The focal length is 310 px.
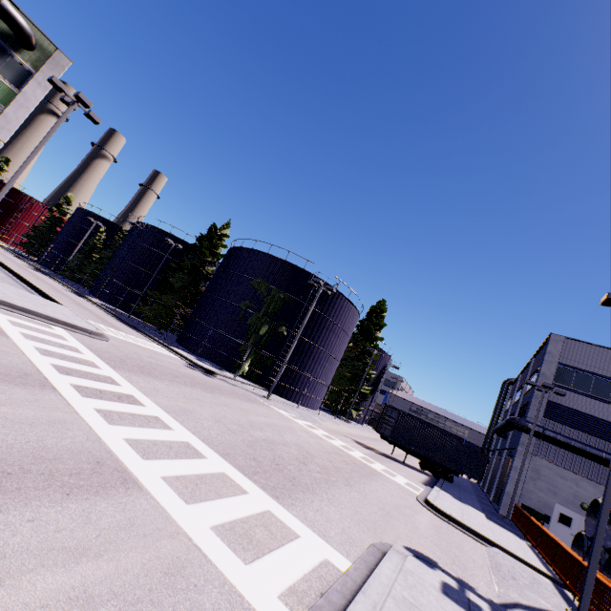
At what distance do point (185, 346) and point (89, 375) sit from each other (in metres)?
22.7

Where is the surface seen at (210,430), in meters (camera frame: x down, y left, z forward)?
(3.92, 2.99, 9.61)

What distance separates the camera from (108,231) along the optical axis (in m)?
54.1

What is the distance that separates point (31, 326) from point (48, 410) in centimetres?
769

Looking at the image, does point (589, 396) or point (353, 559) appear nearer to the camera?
point (353, 559)

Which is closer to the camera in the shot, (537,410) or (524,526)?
(524,526)

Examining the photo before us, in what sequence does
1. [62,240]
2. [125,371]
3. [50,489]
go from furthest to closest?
[62,240]
[125,371]
[50,489]

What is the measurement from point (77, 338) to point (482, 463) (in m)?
32.6

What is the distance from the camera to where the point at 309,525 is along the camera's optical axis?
257 inches

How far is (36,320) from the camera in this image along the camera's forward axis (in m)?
12.7

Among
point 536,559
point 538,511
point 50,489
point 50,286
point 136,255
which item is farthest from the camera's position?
point 136,255

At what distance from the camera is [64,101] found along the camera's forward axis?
15984mm

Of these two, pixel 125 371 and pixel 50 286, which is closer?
pixel 125 371

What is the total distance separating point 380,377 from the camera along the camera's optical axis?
51.2m

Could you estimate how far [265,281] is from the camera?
100 ft

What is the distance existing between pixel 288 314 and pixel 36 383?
23.5 metres

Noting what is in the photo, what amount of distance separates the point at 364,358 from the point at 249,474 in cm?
3654

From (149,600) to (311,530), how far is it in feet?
13.1

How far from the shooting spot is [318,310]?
31.1 metres

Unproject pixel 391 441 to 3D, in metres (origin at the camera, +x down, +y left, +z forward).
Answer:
(11.22, -7.12, 25.19)

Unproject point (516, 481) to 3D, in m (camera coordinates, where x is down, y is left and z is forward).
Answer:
(12.58, -15.10, 21.81)

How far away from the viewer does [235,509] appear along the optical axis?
5707 millimetres

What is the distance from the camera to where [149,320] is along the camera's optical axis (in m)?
36.0
